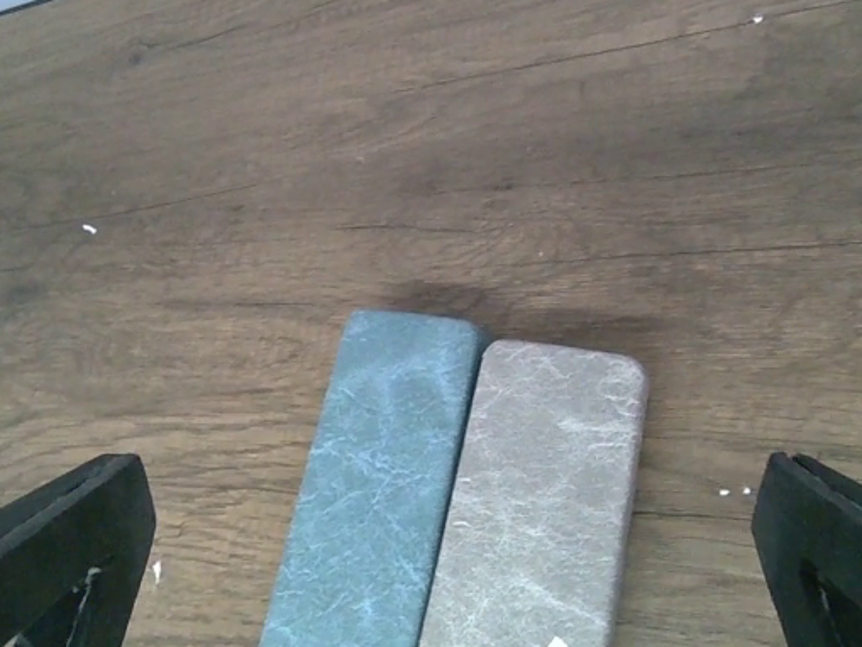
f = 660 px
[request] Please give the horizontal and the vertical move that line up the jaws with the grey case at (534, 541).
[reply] right: 31 mm; down: 124 mm
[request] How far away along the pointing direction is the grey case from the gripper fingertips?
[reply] 102 mm
